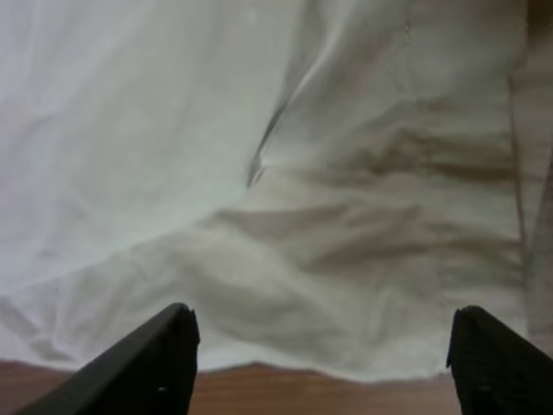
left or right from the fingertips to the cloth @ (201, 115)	left
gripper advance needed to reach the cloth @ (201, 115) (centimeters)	7.3
